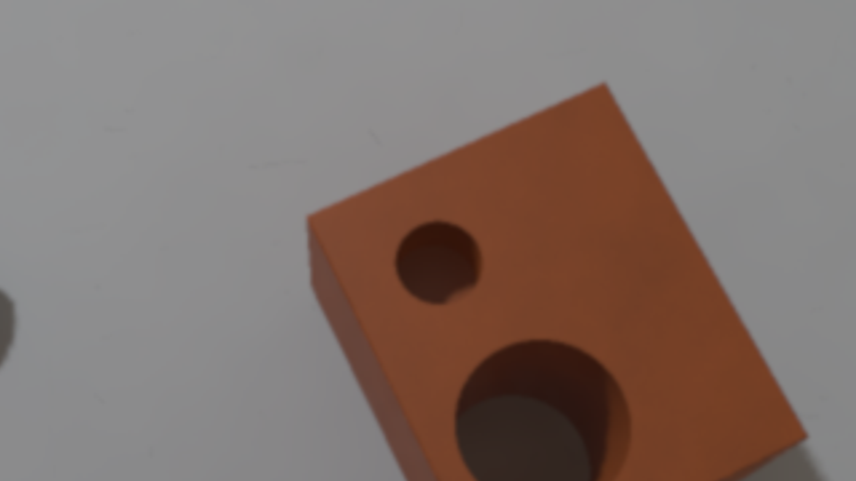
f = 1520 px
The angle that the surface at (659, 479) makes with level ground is 0 degrees.
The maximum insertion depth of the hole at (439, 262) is 0.8 inches.
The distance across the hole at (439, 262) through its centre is 0.9 inches.
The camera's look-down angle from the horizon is 72 degrees.
